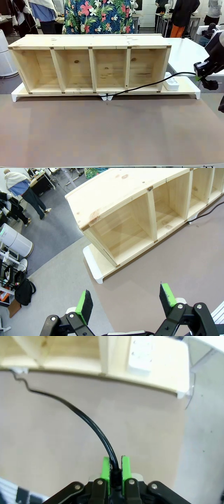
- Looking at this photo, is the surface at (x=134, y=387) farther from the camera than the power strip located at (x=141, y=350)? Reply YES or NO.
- YES
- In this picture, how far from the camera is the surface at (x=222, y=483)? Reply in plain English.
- From the lens, the surface at (x=222, y=483) is about 123.6 centimetres away.
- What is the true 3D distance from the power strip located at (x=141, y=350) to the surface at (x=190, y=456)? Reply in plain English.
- Taking depth into account, the power strip located at (x=141, y=350) and the surface at (x=190, y=456) are 126.4 centimetres apart.
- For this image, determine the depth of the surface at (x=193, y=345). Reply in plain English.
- The surface at (x=193, y=345) is at a depth of 148.8 centimetres.
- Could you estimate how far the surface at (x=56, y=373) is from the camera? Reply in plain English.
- The surface at (x=56, y=373) sits 45.3 centimetres from the camera.
